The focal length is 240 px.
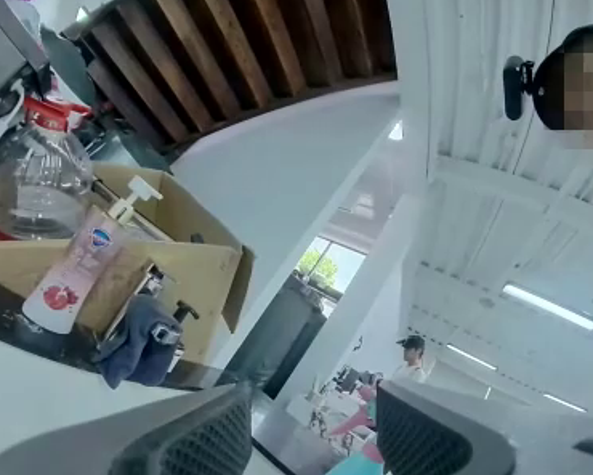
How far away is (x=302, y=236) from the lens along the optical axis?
1.096m

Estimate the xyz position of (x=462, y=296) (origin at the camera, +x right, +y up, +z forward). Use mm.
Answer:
(2486, -830, 3093)

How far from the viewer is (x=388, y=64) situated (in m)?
1.443

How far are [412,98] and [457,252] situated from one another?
200.3 cm

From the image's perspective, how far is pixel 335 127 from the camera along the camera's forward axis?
1556 millimetres

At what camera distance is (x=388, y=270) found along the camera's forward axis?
1.723m

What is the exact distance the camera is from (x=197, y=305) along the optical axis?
18.90 inches

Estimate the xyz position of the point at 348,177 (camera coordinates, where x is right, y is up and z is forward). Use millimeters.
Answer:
(268, 317, 1237)

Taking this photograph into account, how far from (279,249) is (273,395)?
1.064 m

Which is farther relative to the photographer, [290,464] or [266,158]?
[266,158]

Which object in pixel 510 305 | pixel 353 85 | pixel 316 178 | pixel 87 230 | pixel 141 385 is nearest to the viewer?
pixel 87 230

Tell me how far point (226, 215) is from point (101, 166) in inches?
32.33

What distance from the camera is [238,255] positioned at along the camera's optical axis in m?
0.501

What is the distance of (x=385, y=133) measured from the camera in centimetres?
139.7

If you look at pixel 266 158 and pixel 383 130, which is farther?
pixel 266 158

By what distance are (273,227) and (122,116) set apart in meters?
1.779

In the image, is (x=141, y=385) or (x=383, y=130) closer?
(x=141, y=385)

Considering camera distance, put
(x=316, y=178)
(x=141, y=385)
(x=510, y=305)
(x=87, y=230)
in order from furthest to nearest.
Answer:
(x=510, y=305) → (x=316, y=178) → (x=141, y=385) → (x=87, y=230)

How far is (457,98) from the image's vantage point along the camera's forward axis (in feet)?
4.521

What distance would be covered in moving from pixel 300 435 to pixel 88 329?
0.508m

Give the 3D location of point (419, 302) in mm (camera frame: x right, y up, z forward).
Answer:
(2366, -1219, 4210)

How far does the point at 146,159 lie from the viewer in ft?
3.811

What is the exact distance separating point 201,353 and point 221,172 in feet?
4.717
